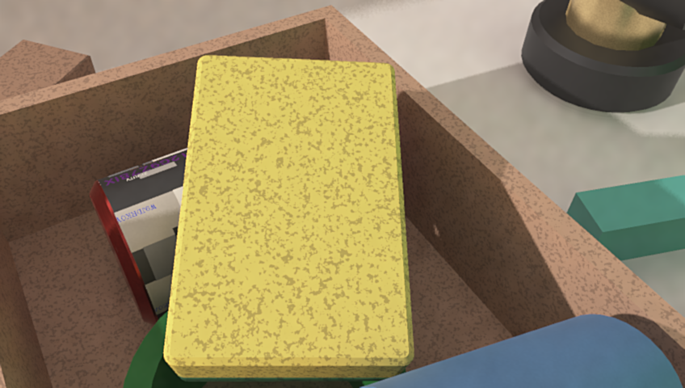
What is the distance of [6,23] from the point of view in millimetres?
435

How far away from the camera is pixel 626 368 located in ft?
0.544

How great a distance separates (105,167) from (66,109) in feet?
0.132

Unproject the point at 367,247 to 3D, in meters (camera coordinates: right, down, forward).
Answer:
(0.008, 0.017, 0.192)

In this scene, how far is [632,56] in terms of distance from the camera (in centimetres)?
36.7

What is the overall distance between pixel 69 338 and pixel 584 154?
293mm

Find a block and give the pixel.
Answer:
[634,217]

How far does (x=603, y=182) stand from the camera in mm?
342

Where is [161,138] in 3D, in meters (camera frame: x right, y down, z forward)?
(-0.092, -0.028, 0.306)

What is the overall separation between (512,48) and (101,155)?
11.42 inches

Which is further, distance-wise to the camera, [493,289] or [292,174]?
[493,289]

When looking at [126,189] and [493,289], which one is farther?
[493,289]

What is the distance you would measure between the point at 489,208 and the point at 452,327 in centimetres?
6.0

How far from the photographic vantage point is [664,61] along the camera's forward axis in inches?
14.37

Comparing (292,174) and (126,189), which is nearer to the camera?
(292,174)

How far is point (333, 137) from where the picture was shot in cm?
21.0

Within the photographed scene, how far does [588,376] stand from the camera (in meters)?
0.158

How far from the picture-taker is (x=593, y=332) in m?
0.177
